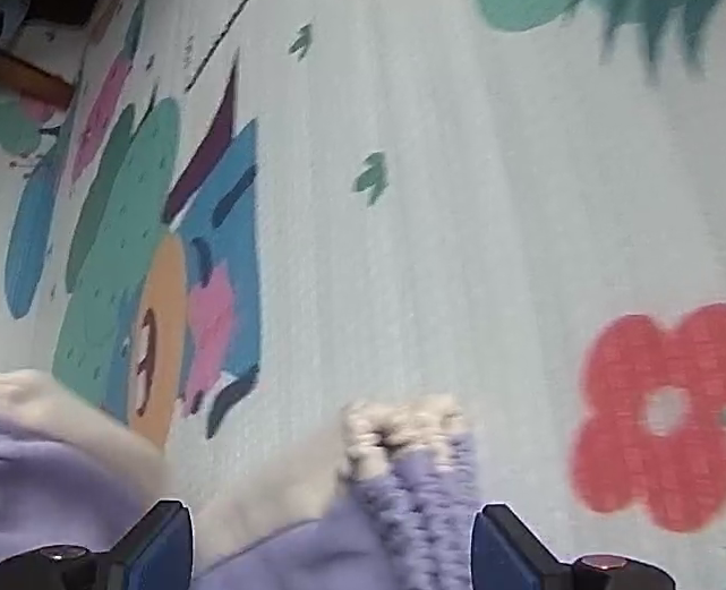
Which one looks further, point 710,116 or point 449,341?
point 449,341

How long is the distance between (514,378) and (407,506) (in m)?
0.055

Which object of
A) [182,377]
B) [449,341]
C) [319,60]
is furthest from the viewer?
[182,377]

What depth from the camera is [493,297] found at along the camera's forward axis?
9.98 inches

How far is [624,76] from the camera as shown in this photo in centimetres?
22.6

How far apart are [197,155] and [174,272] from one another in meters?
0.083

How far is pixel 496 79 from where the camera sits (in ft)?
0.916

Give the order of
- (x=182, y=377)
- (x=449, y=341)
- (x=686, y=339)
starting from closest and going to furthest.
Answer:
(x=686, y=339)
(x=449, y=341)
(x=182, y=377)

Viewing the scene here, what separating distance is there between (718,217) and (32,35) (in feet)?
4.302

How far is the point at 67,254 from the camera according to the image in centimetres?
88.7

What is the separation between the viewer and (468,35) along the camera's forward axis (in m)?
0.301

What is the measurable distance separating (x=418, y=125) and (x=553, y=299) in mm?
111

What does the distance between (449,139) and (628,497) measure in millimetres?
151

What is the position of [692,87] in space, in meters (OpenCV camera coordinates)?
(0.085, -0.054, 0.203)

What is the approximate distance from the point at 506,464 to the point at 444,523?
0.029m

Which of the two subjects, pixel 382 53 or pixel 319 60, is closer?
pixel 382 53

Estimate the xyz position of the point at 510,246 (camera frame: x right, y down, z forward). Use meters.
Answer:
(0.044, -0.015, 0.251)

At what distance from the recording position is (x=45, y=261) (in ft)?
3.343

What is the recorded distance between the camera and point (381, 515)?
202 millimetres

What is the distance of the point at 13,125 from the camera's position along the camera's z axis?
118.0 centimetres

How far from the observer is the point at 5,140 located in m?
1.160

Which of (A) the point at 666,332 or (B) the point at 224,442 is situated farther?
(B) the point at 224,442

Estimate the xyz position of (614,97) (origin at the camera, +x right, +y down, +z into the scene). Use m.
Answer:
(0.071, -0.056, 0.228)
